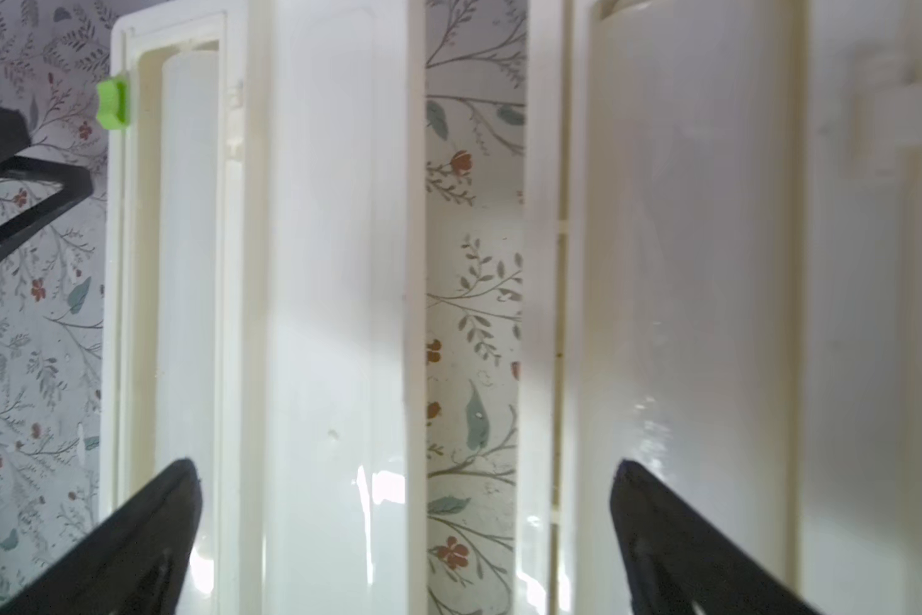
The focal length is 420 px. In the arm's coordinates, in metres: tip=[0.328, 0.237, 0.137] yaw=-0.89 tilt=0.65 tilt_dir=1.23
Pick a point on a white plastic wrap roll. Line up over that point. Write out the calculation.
White plastic wrap roll: pixel (190, 269)
Spot straight below the gripper: (501, 377)
Gap right in the image: about -0.130 m
Gap up in the image: about 0.047 m
Image right, in the arm's axes = (cos(yaw), sin(yaw)) = (cos(-0.89), sin(-0.89)) = (0.629, -0.777)
Image up, in the arm's axes = (-sin(yaw), cos(yaw)) = (0.777, 0.629)
Move = gap right * image right + gap up * image up = -0.130 * (0.629, -0.777) + 0.047 * (0.777, 0.629) = (-0.045, 0.131) m
New position = tip + move = (0.328, 0.237) + (-0.045, 0.131) = (0.283, 0.368) m
Distance to move = sqrt((-0.045)^2 + 0.131^2) = 0.139 m
Lined up before the move (within 0.02 m)? 0.139 >= 0.02, so no
